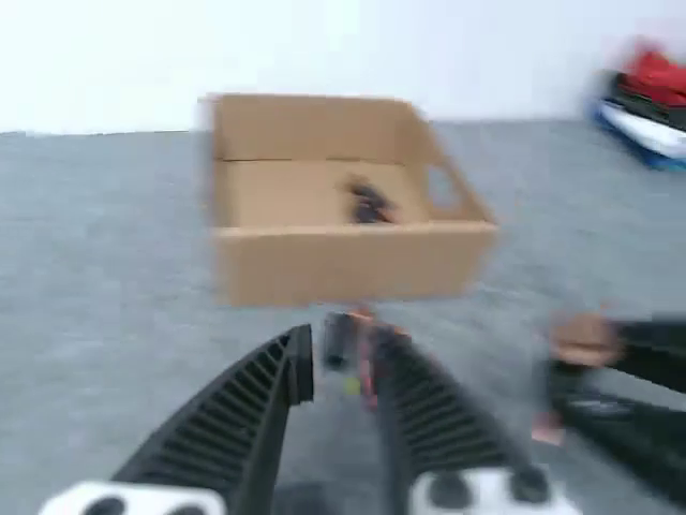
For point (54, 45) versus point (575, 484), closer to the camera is point (575, 484).
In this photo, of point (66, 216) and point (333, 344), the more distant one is point (66, 216).
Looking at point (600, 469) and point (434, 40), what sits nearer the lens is point (600, 469).
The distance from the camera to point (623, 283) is 41.6 cm.
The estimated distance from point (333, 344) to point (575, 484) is 16.0 cm.
